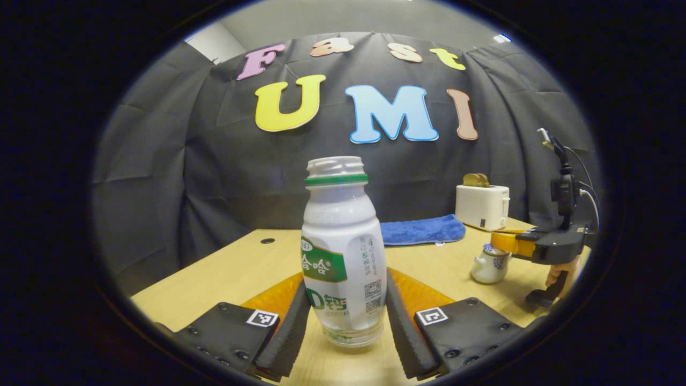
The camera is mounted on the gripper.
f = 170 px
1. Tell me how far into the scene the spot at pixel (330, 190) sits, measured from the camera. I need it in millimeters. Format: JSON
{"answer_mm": 93}
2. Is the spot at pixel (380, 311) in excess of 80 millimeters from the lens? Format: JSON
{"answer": true}
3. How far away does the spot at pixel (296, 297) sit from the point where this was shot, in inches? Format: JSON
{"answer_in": 3.7}
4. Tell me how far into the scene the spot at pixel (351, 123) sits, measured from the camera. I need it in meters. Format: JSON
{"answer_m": 0.643}
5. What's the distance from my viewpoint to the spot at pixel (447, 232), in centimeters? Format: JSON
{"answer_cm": 47.2}
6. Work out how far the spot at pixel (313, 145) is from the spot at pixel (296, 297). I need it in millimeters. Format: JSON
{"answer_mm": 652}
